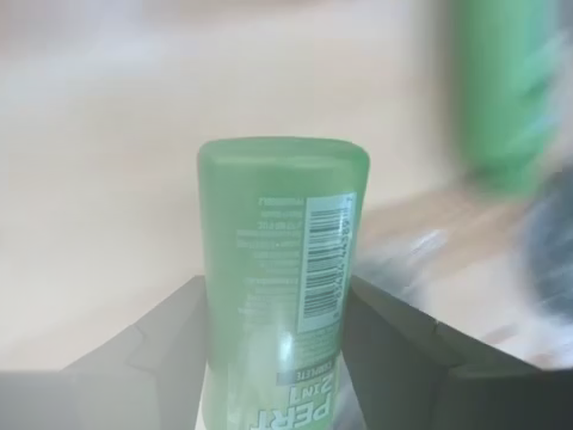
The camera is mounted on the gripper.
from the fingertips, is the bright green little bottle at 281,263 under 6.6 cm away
yes
